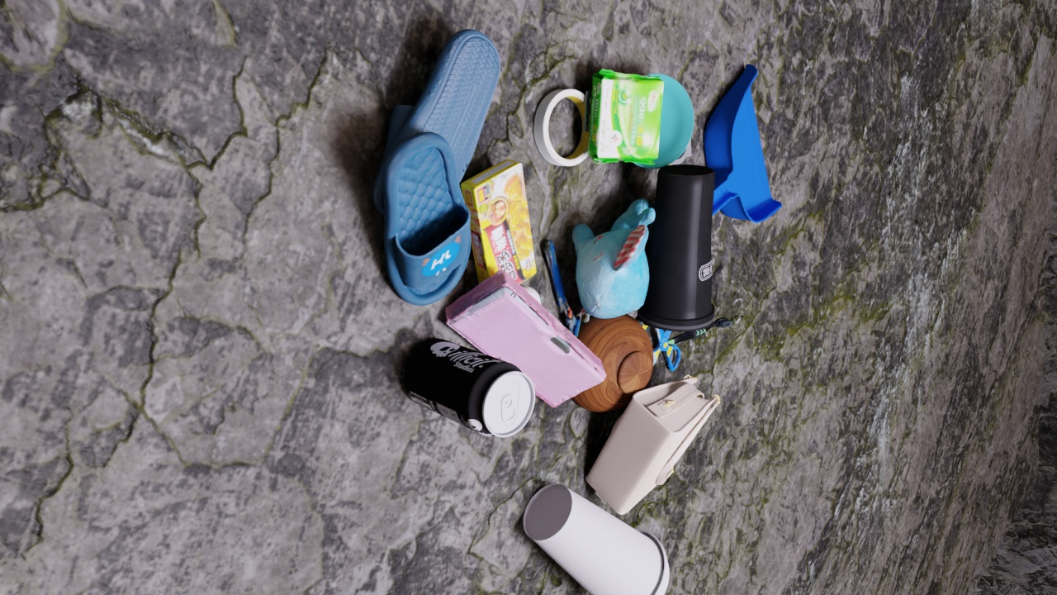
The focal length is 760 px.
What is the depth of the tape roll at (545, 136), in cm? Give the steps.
Edge pixels: (560, 89), (560, 166)
Physical span across the view ≈ 9.6 cm
Span in the image = 166 − 89 = 77 px
Depth = focal length × physical span / span in the image = 760 × 9.6 / 77 = 94.8 cm
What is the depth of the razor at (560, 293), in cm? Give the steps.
Edge pixels: (542, 241), (577, 335)
Physical span across the view ≈ 13.1 cm
Span in the image = √((577 − 542)² + (335 − 241)²) = 100 px
Depth = focal length × physical span / span in the image = 760 × 13.1 / 100 = 99.6 cm
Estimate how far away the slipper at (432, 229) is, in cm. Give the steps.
Edge pixels: (422, 133), (431, 304)
Physical span across the view ≈ 17.7 cm
Span in the image = √((431 − 422)² + (304 − 133)²) = 171 px
Depth = focal length × physical span / span in the image = 760 × 17.7 / 171 = 78.7 cm
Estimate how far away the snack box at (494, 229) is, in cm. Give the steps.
Edge pixels: (505, 160), (522, 284)
Physical span across the view ≈ 14.7 cm
Span in the image = √((522 − 505)² + (284 − 160)²) = 125 px
Depth = focal length × physical span / span in the image = 760 × 14.7 / 125 = 89.4 cm
